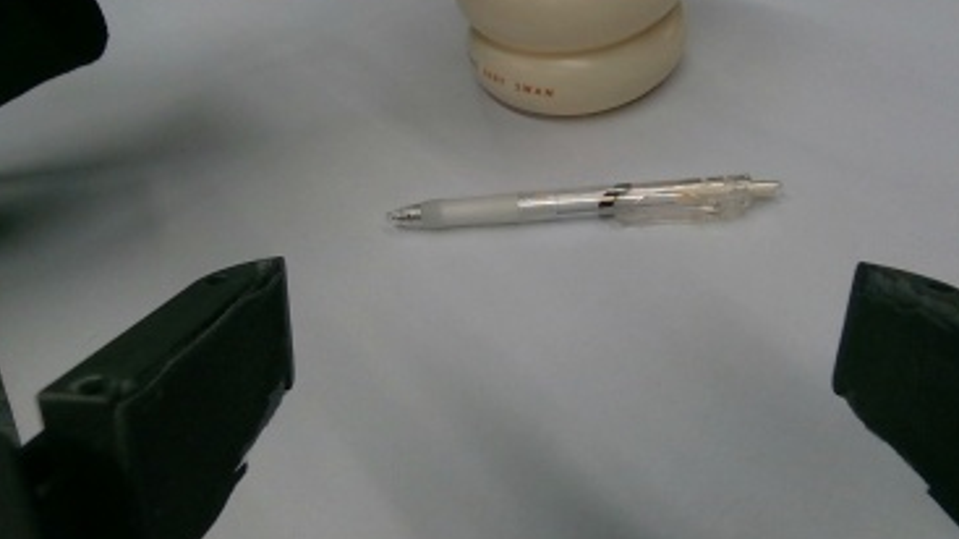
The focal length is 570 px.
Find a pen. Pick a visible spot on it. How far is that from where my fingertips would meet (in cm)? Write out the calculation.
Where the fingertips would meet: at (548, 266), depth ≈ 11.2 cm
Pen: at (693, 200), depth ≈ 20.6 cm
Ahead = object depth − fingertip depth = 20.6 − 11.2 = 9.4 cm
Right of the fingertips ≈ 6.0 cm
Down from the fingertips ≈ -1.8 cm
Straight-line distance = √(ahead² + right² + down²) = √(9.4² + 6.0² + (-1.8)²) = 11.3 cm
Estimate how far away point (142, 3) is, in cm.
43.4
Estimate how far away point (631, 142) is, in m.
0.239
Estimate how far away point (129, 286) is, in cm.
23.6
